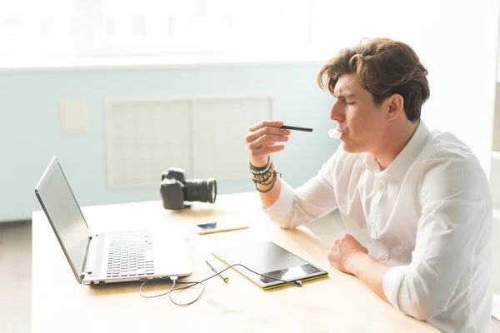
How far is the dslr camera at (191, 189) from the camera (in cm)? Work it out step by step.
Endpoints: (159, 189), (216, 188)
Physical span ≈ 18.0 cm
Apparent span = √((216 − 159)² + (189 − 188)²) = 57 px
Focal length ≈ 670 px
Depth = focal length × physical span / apparent span = 670 × 18.0 / 57 = 211.6 cm
